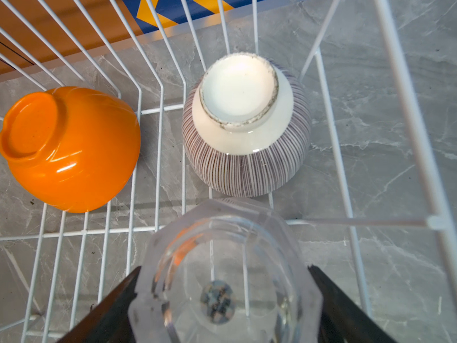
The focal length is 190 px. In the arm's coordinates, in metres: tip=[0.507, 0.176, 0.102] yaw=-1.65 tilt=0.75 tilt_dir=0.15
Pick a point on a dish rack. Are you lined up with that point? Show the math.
Dish rack: pixel (438, 222)
Where the gripper would land, going straight down: (243, 250)
Gap right in the image ≈ 0.073 m
Gap up in the image ≈ 0.023 m
Image right, in the arm's axes = (cos(yaw), sin(yaw)) = (cos(-1.65), sin(-1.65)) = (-0.079, -0.997)
Image up, in the arm's axes = (-sin(yaw), cos(yaw)) = (0.997, -0.079)
Move = gap right × image right + gap up × image up = 0.073 × (-0.079, -0.997) + 0.023 × (0.997, -0.079) = (0.017, -0.075) m
Target = tip + move = (0.507, 0.176) + (0.017, -0.075) = (0.524, 0.101) m
Length of the move = √(0.017² + (-0.075)²) = 0.077 m
Lined up (within 0.02 m)? 0.077 ≥ 0.02, so no
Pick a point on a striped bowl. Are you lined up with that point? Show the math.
Striped bowl: pixel (246, 116)
Where the gripper would land, going straight down: (243, 250)
Gap right in the image ≈ 0.014 m
Gap up in the image ≈ 0.080 m
Image right, in the arm's axes = (cos(yaw), sin(yaw)) = (cos(-1.65), sin(-1.65)) = (-0.079, -0.997)
Image up, in the arm's axes = (-sin(yaw), cos(yaw)) = (0.997, -0.079)
Move = gap right × image right + gap up × image up = 0.014 × (-0.079, -0.997) + 0.080 × (0.997, -0.079) = (0.079, -0.020) m
Target = tip + move = (0.507, 0.176) + (0.079, -0.020) = (0.586, 0.156) m
Length of the move = √(0.079² + (-0.020)²) = 0.081 m
Lined up (within 0.02 m)? 0.081 ≥ 0.02, so no
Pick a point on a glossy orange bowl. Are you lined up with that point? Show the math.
Glossy orange bowl: pixel (69, 138)
Where the gripper would land, going straight down: (243, 250)
Gap right in the image ≈ -0.123 m
Gap up in the image ≈ 0.082 m
Image right, in the arm's axes = (cos(yaw), sin(yaw)) = (cos(-1.65), sin(-1.65)) = (-0.079, -0.997)
Image up, in the arm's axes = (-sin(yaw), cos(yaw)) = (0.997, -0.079)
Move = gap right × image right + gap up × image up = -0.123 × (-0.079, -0.997) + 0.082 × (0.997, -0.079) = (0.091, 0.116) m
Target = tip + move = (0.507, 0.176) + (0.091, 0.116) = (0.598, 0.292) m
Length of the move = √(0.091² + 0.116²) = 0.147 m
Lined up (within 0.02 m)? 0.147 ≥ 0.02, so no
